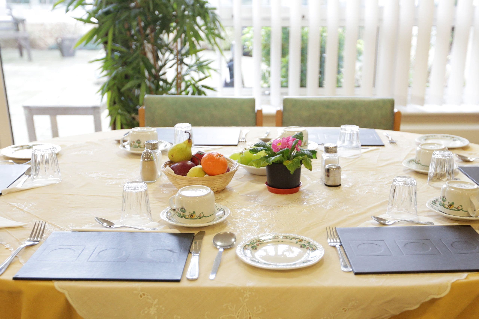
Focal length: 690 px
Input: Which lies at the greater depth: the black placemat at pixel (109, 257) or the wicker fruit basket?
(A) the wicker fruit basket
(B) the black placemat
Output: A
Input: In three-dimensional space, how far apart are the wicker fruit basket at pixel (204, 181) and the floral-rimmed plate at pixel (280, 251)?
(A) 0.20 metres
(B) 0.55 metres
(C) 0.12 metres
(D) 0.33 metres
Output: D
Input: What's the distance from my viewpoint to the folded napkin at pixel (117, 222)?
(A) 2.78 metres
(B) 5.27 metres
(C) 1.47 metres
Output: C
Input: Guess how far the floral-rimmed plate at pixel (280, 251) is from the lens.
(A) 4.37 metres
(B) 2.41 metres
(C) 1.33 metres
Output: C
